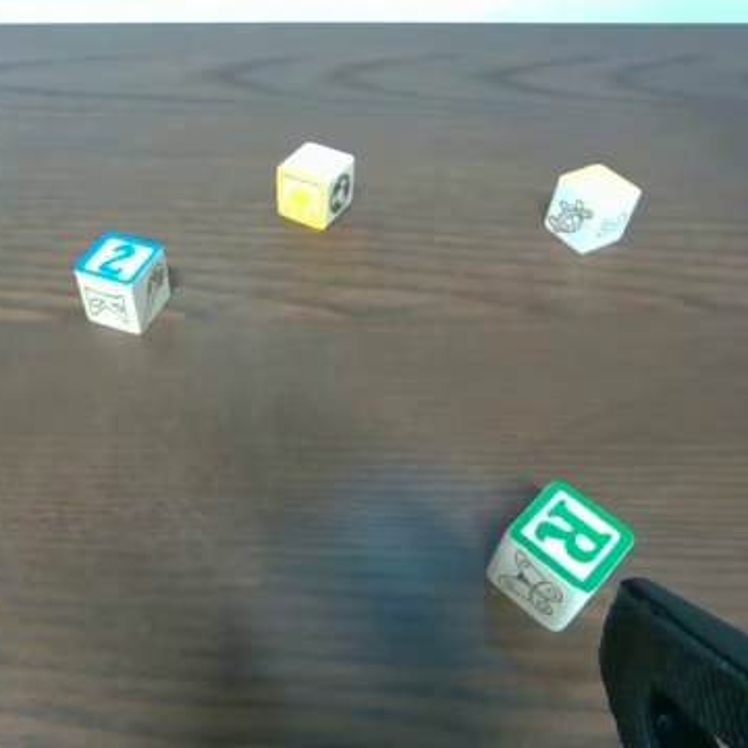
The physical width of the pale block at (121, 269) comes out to 43 mm.
